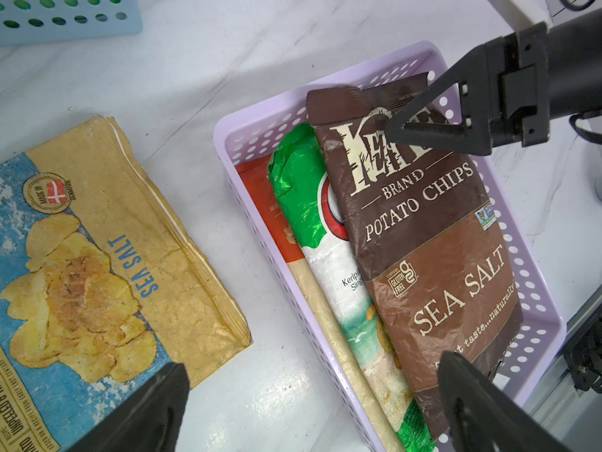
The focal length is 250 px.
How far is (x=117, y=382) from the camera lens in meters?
0.18

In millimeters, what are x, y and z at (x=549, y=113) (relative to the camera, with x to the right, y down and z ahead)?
(136, -58, 141)

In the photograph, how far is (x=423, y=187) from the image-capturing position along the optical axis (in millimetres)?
219

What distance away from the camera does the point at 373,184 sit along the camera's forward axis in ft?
0.67

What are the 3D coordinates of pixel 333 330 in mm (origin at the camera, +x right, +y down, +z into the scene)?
(26, 79, 206)

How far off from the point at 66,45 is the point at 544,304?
521mm

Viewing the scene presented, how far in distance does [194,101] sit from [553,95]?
271mm

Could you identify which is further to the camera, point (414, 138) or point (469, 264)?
point (469, 264)

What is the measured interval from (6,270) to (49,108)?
4.83 inches

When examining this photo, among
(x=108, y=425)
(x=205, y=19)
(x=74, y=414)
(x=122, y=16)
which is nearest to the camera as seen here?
(x=108, y=425)

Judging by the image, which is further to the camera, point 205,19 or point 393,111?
point 205,19

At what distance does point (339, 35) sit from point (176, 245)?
0.963ft

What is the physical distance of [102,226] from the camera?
0.642 ft

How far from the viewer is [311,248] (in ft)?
0.63

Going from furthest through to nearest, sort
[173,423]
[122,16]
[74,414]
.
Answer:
[122,16] > [74,414] > [173,423]

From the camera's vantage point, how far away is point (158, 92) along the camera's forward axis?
0.771 feet

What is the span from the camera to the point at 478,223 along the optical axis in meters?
0.23

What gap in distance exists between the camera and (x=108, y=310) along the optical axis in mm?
189

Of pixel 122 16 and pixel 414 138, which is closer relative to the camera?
pixel 414 138

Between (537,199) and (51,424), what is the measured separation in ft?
2.12

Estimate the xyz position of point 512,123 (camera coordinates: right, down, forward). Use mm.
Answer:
(128, -58, 155)

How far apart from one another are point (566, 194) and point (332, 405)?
1.775 ft

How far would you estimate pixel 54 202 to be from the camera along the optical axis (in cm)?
18.7
